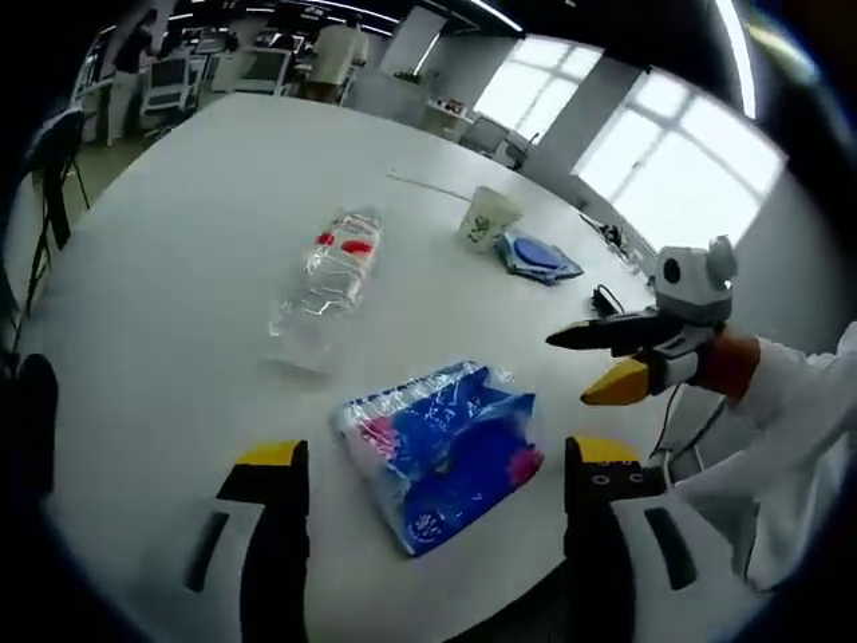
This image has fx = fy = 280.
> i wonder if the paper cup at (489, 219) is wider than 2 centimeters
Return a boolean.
true
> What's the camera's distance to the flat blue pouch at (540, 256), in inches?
approx. 18.5 inches
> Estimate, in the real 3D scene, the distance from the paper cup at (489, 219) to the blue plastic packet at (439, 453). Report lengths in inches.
approx. 11.7 inches
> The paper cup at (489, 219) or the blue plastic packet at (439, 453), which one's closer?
the blue plastic packet
